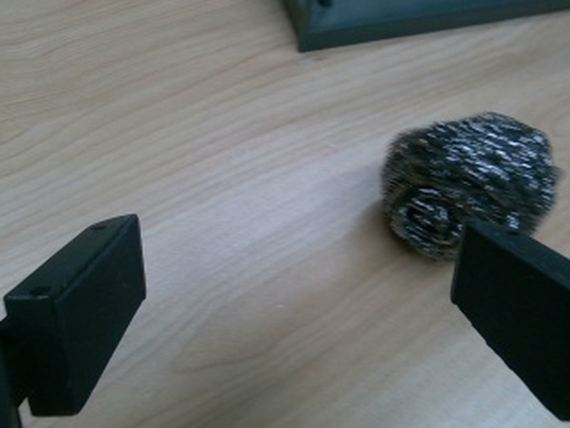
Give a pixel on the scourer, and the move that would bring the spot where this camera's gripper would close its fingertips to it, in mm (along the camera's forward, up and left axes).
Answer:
[469,182], offset (19, 18, -59)

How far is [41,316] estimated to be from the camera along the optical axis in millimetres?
58

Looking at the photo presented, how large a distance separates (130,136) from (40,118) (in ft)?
0.147

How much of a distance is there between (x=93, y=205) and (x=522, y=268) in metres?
0.152

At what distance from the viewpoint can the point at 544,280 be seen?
2.74 inches

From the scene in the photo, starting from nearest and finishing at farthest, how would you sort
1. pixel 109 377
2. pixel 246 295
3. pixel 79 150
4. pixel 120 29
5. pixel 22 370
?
pixel 22 370 → pixel 109 377 → pixel 246 295 → pixel 79 150 → pixel 120 29

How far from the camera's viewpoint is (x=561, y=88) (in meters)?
0.242

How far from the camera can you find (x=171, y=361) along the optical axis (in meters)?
0.134

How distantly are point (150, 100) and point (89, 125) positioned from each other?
0.032 m

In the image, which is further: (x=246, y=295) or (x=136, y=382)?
(x=246, y=295)

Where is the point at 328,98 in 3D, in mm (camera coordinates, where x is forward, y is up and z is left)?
(211, 62, -23)

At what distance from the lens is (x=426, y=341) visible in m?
0.151

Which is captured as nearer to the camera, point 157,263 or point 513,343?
point 513,343

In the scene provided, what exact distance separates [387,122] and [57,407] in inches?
7.49

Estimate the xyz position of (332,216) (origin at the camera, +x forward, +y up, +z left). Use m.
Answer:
(0.173, -0.001, -0.021)

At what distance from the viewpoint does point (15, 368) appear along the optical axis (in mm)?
57

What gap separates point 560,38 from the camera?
0.269 meters

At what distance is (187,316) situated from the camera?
14.3cm
